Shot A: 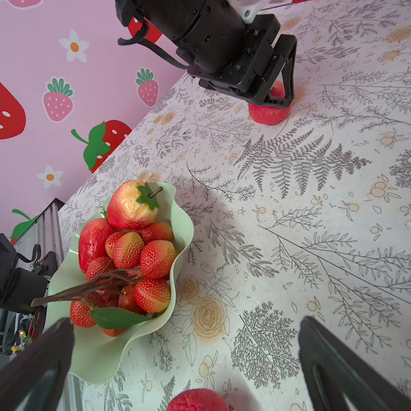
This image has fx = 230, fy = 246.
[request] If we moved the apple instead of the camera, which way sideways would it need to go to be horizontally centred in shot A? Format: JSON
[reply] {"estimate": "right"}
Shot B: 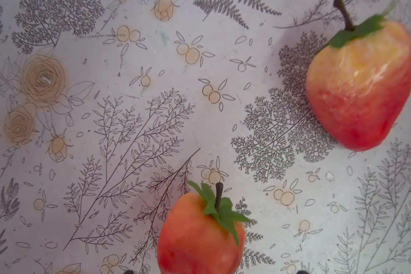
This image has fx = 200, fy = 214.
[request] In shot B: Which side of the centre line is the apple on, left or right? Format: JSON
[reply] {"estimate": "right"}
